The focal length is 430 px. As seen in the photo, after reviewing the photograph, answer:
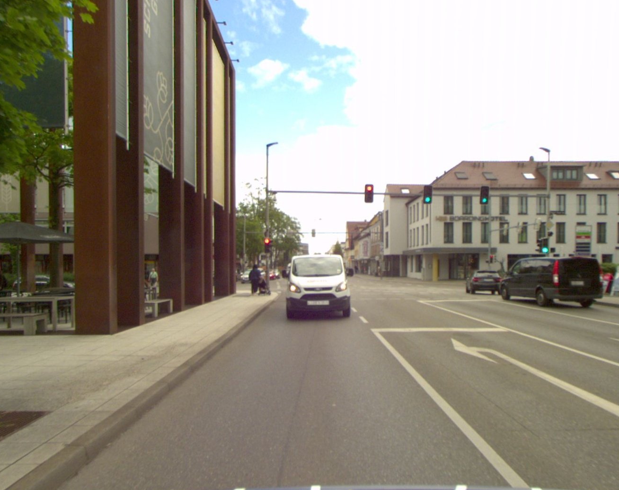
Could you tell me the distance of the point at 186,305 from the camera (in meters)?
17.1

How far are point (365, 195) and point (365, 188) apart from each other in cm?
38

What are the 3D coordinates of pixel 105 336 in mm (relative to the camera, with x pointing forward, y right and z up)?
(9073, -4303, -1948)

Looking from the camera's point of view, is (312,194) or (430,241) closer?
(312,194)

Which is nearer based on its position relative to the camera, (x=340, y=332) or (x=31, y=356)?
(x=31, y=356)

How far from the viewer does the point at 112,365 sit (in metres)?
7.07

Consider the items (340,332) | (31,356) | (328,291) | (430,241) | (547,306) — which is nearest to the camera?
(31,356)

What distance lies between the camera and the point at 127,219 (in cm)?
1079

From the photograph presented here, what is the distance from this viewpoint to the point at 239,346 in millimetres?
9319

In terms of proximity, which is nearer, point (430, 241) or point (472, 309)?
point (472, 309)

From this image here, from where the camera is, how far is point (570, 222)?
159ft

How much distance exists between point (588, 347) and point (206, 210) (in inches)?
582

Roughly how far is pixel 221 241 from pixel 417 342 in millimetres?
15302

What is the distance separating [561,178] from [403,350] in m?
50.4

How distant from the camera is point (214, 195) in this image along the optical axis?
2026cm

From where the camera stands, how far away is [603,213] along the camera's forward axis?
48.5 m

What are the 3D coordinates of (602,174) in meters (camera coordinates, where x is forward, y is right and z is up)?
(51.05, 34.75, 8.20)

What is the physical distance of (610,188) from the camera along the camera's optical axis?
48091 mm

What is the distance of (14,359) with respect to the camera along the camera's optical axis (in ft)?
24.4

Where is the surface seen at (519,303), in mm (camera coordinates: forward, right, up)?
(19170, 9527, -2636)

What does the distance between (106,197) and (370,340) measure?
21.3 ft

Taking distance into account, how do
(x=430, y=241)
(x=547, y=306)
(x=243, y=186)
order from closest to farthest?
(x=547, y=306), (x=430, y=241), (x=243, y=186)

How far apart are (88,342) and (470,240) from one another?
4630 cm
